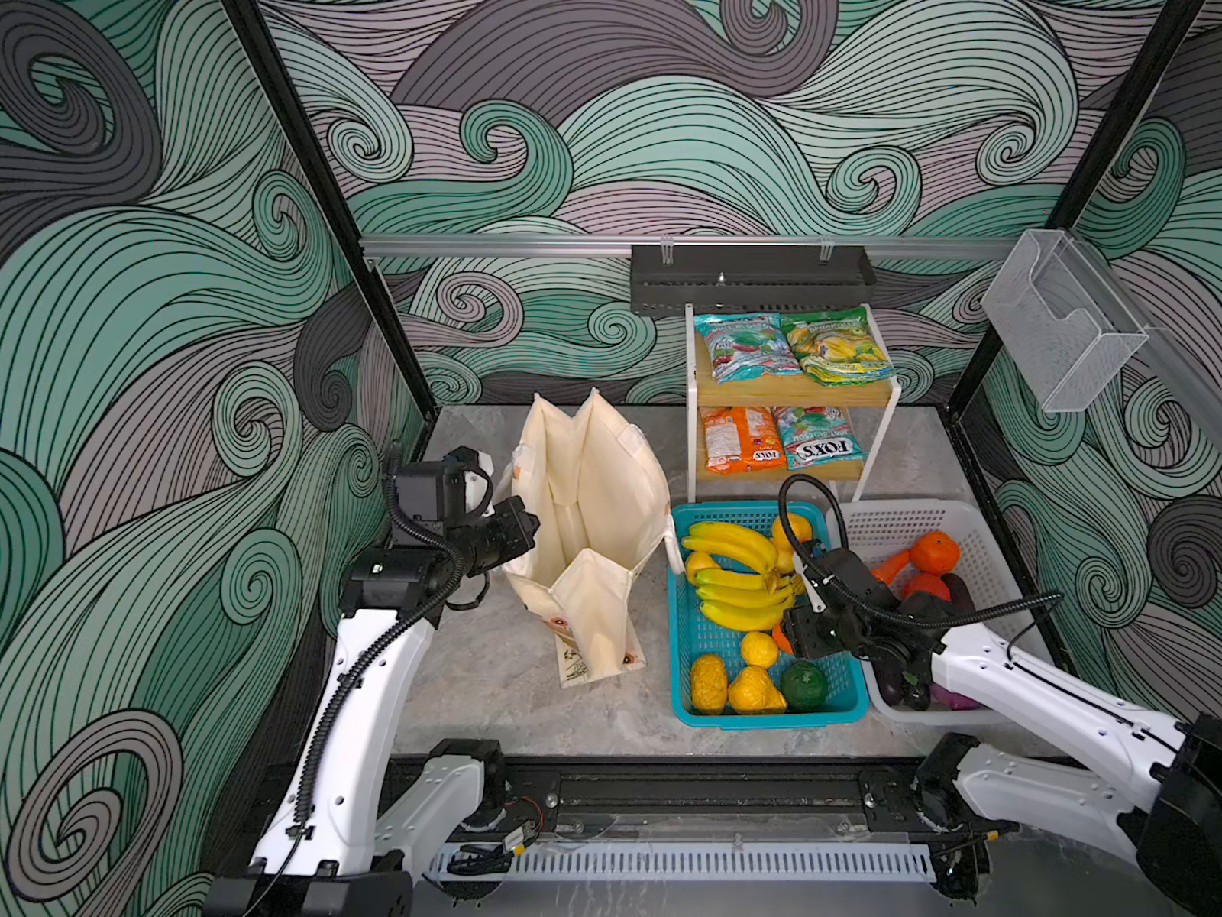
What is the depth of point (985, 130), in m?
0.84
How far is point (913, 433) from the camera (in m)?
1.19
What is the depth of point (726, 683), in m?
0.82
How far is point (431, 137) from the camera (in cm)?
84.1
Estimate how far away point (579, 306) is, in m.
1.09
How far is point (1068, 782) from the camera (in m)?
0.53
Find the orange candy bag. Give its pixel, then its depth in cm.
(737, 439), 93.4 cm
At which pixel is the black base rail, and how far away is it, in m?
(554, 794), 0.750 m
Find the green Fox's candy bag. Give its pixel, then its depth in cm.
(812, 433), 93.0 cm
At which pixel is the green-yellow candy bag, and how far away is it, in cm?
(835, 349), 79.3 cm
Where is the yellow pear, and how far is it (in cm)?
(753, 692), 78.6 cm
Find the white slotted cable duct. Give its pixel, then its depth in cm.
(866, 859), 71.5 cm
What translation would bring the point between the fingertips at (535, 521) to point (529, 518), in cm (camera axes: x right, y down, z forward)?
-0.3, -0.6, -1.9
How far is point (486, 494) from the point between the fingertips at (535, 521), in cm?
14.2
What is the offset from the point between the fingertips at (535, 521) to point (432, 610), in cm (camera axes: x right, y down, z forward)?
-1.8, 3.9, -28.4
